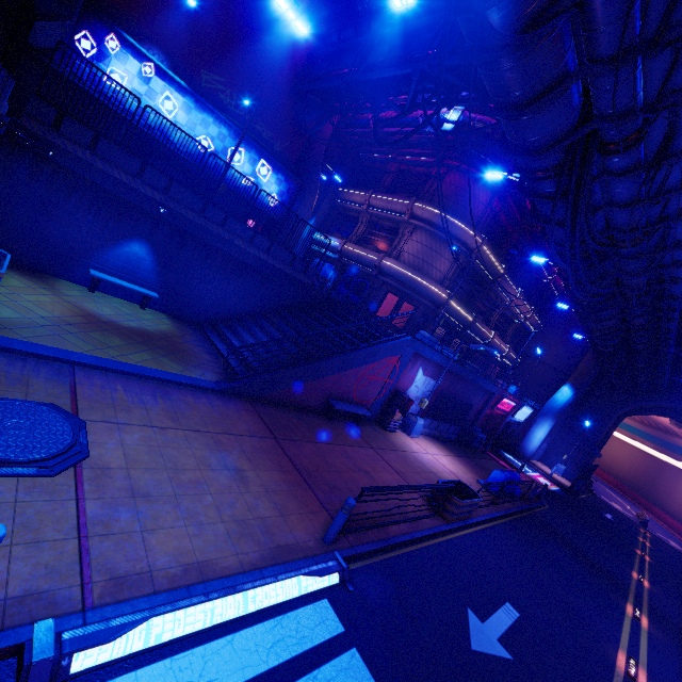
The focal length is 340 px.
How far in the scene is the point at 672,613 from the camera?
15.1 metres

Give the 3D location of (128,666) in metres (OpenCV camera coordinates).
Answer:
(-2.41, 3.69, 3.86)

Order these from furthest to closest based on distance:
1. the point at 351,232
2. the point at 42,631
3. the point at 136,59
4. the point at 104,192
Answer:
the point at 351,232 > the point at 136,59 > the point at 104,192 > the point at 42,631

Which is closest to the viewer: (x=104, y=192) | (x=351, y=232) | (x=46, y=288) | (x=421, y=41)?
(x=46, y=288)

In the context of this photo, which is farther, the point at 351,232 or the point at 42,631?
the point at 351,232

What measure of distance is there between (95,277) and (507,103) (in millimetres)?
14202

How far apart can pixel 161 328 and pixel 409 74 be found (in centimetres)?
1497

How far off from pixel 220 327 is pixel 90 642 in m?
13.2

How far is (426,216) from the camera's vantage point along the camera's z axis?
24469 millimetres

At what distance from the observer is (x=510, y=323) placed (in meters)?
36.4

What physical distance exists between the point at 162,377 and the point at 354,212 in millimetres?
25591

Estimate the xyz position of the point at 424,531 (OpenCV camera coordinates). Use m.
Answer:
(2.41, 5.47, 9.81)

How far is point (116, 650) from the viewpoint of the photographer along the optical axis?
3855 mm

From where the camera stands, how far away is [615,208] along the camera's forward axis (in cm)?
1036

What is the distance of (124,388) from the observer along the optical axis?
8461 millimetres

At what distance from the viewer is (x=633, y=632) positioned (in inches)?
447

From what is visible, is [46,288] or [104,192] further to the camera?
[104,192]

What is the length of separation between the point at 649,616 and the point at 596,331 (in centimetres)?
1357

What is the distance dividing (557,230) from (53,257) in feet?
58.5

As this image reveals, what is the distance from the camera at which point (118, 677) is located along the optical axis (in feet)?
12.3

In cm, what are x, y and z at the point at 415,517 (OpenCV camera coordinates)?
(219, 521, 1007)

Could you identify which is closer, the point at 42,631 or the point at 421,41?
the point at 42,631

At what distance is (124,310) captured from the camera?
13.0 m
